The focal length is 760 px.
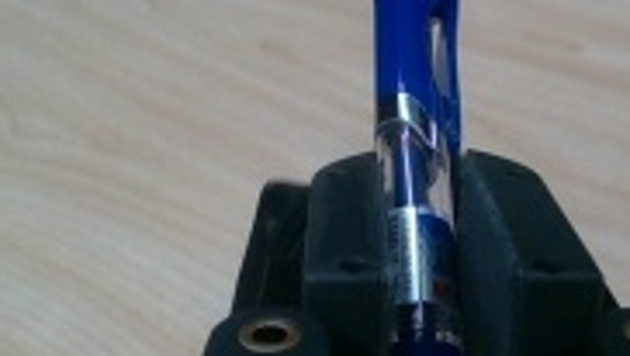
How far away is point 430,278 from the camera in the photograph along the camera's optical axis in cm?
9.3

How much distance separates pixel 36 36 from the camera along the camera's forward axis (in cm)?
42.9

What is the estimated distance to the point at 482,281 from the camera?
0.280ft

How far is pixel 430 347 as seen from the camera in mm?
88

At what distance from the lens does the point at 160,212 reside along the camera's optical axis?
31.6 centimetres

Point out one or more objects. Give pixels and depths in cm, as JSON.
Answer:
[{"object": "blue pen", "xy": [417, 202], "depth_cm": 10.2}]

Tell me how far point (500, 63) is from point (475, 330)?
264 millimetres

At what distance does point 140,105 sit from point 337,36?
4.00 inches

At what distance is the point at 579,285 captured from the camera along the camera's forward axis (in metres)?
0.073

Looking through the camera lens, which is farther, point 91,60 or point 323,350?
point 91,60

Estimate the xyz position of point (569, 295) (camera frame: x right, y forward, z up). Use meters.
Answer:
(0.025, 0.073, -0.012)

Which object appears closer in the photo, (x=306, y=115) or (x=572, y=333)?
(x=572, y=333)

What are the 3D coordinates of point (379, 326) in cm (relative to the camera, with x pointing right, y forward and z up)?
(0.7, 7.7, -1.5)

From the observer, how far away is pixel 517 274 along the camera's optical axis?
0.242 feet

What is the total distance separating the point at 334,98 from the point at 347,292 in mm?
270

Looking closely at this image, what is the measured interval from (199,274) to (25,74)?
0.605 ft

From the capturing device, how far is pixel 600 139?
29.2 cm

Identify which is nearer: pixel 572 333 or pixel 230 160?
pixel 572 333
